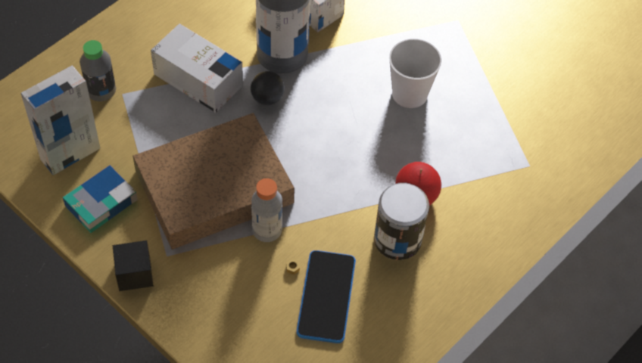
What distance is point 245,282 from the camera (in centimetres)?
173.4

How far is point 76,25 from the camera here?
3042 mm

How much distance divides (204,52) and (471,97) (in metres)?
0.453

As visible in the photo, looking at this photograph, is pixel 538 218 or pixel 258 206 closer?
pixel 258 206

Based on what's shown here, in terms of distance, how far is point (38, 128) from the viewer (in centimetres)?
172.6

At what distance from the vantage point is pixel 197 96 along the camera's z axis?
1903 mm

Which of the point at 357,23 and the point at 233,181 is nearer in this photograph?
the point at 233,181

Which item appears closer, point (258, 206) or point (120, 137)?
point (258, 206)

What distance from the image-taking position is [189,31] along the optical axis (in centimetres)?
191.8

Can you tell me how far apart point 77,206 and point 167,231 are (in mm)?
153

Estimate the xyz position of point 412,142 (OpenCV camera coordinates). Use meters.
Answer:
(0.150, -0.064, 1.886)

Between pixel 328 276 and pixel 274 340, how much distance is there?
0.427 ft

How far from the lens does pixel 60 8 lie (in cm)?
307.2

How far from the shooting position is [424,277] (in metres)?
1.749

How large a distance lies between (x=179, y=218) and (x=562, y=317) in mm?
582

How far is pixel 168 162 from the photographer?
1.794 m

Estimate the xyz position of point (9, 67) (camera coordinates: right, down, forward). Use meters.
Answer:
(-0.799, -0.292, 2.956)

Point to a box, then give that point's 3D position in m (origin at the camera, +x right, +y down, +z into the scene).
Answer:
[210,178], at (-0.171, -0.004, 1.780)
